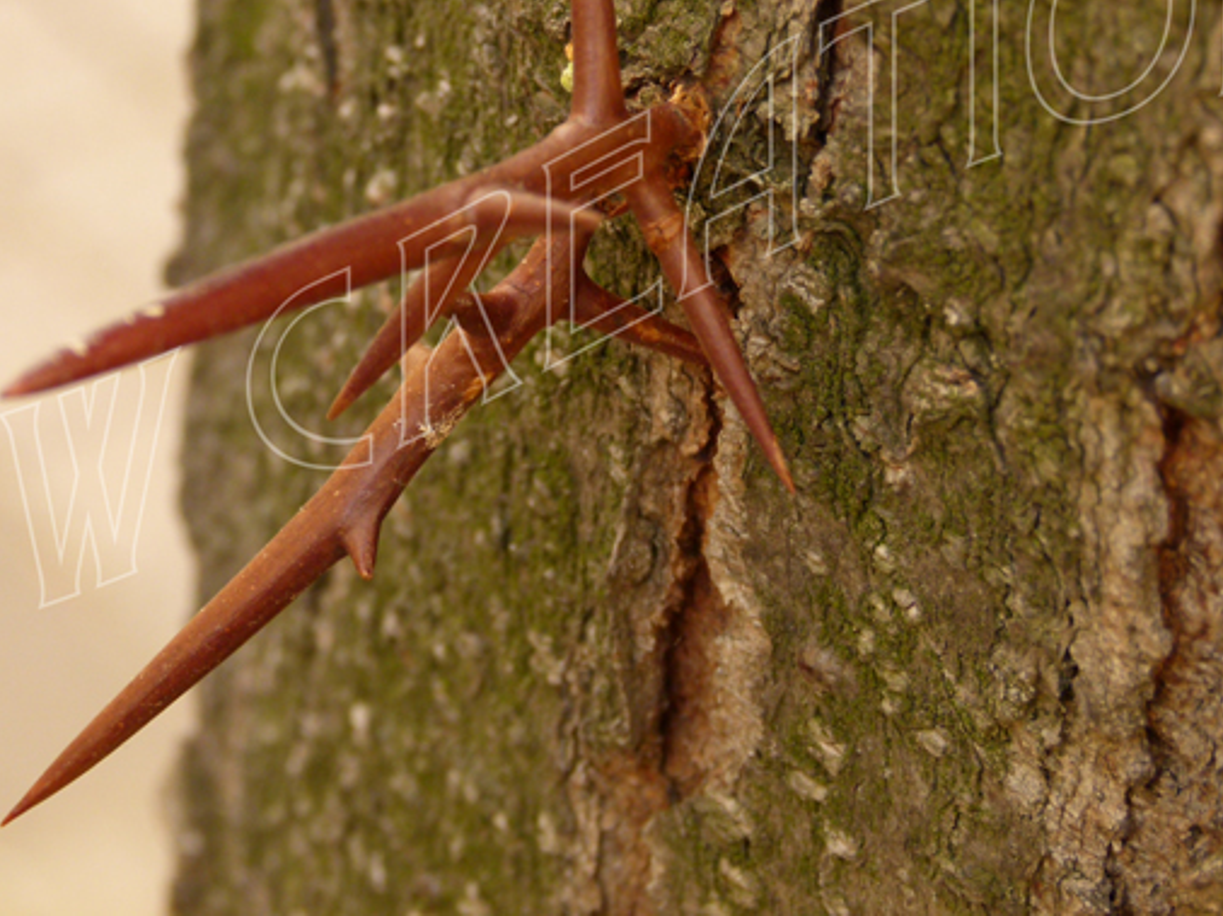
Prompt: What's the range from the camera to the thorn cluster?
Response: 18 cm

Prompt: What is the depth value of the surface at <598, 143>?
Response: 19 cm

Prompt: How far away from the viewer does the surface at <1064, 153> sit?
Response: 19 cm

